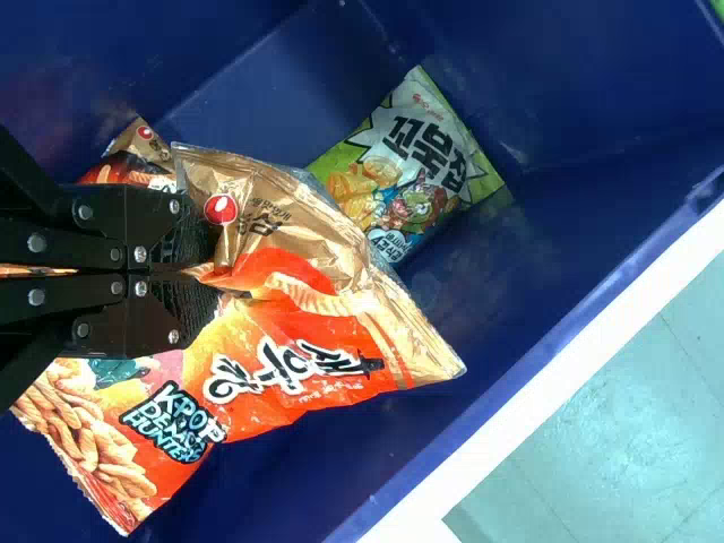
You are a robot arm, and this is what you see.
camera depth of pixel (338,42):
27.7 centimetres
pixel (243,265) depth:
13.2 centimetres
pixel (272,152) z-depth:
27.5 centimetres
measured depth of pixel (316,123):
27.9 centimetres
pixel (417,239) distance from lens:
27.2 centimetres
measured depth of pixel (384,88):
28.2 centimetres
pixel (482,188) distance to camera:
27.5 centimetres
